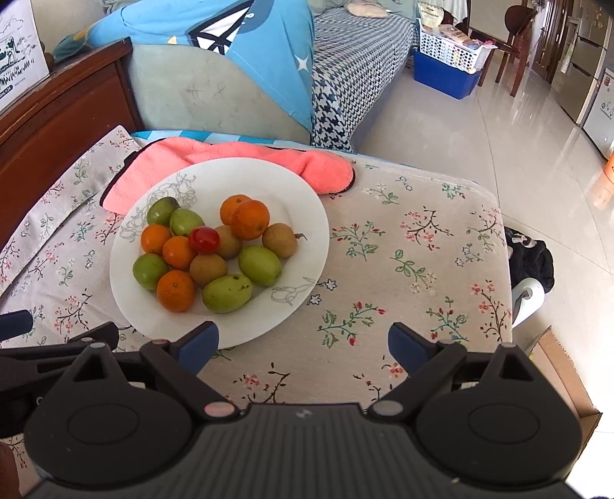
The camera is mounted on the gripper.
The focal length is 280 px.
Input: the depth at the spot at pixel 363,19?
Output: In camera coordinates, the spot at pixel 363,19 has a depth of 36.4 inches.
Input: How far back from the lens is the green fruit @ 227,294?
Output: The range from the camera to the green fruit @ 227,294 is 7.7 inches.
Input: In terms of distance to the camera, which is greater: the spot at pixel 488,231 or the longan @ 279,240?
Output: Of the pair the spot at pixel 488,231 and the longan @ 279,240, the one farther out is the spot at pixel 488,231.
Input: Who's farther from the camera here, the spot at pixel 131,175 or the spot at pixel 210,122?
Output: Between the spot at pixel 131,175 and the spot at pixel 210,122, the greater distance from the camera belongs to the spot at pixel 210,122.
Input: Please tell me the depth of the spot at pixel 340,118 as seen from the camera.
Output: From the viewpoint of this photo, the spot at pixel 340,118 is 16.9 inches away.
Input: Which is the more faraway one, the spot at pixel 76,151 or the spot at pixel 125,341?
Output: Out of the spot at pixel 76,151 and the spot at pixel 125,341, the one further from the camera is the spot at pixel 76,151.
